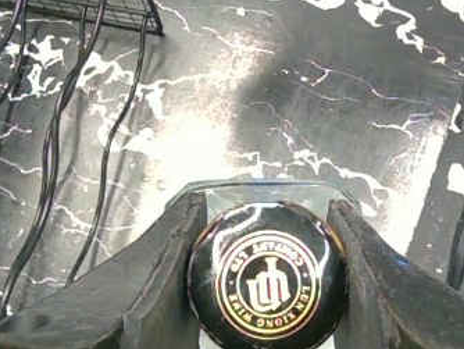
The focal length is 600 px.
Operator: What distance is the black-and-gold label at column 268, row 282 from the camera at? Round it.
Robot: Roughly 4 in from the viewpoint.
